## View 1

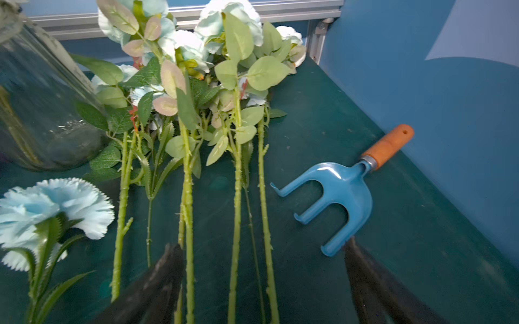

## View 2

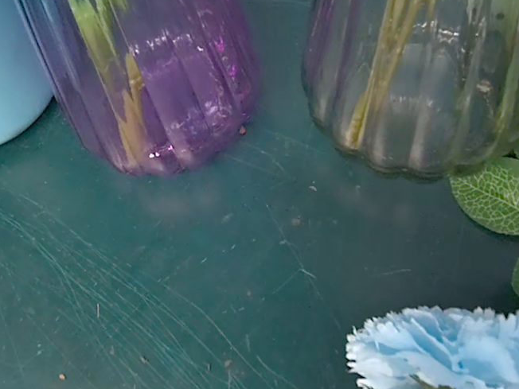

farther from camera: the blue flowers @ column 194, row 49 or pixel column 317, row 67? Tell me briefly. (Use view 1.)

Pixel column 317, row 67 is deeper.

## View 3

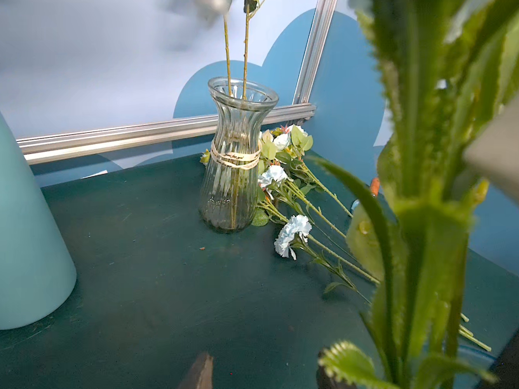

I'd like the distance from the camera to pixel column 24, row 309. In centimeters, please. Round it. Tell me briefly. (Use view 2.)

Somewhere near 26 cm.

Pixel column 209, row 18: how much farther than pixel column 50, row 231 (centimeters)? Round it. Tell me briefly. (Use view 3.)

24 cm farther.

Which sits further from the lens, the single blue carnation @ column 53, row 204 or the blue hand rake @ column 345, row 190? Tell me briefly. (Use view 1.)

the blue hand rake

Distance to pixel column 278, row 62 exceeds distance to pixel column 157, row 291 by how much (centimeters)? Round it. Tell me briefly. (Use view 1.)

Close to 11 cm.

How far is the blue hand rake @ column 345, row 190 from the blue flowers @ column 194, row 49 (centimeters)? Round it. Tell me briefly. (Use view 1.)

I'd say 24 cm.

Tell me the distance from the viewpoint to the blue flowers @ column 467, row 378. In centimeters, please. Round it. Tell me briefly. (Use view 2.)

I'd say 19 cm.

